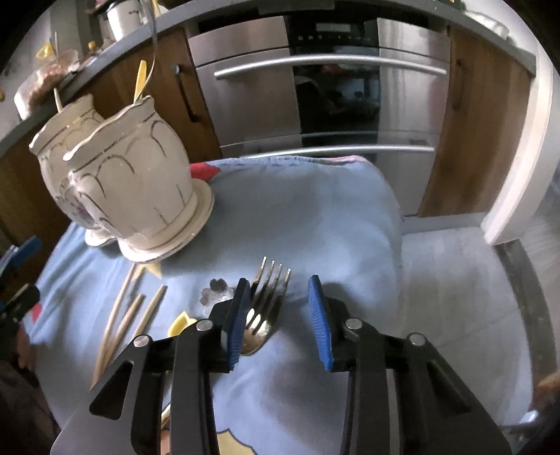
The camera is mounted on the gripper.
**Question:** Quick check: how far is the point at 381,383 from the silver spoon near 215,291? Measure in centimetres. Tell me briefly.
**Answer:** Somewhere around 11.0 centimeters.

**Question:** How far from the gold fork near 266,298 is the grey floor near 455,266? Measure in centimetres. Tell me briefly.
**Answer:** It's about 83.7 centimeters.

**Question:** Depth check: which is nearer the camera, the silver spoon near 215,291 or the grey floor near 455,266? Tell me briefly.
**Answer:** The closer one is the silver spoon.

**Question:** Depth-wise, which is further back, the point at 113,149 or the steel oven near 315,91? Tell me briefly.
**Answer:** The steel oven near 315,91 is deeper.

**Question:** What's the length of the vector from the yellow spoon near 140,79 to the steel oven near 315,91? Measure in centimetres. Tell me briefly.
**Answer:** Best guess: 38.1 centimeters.

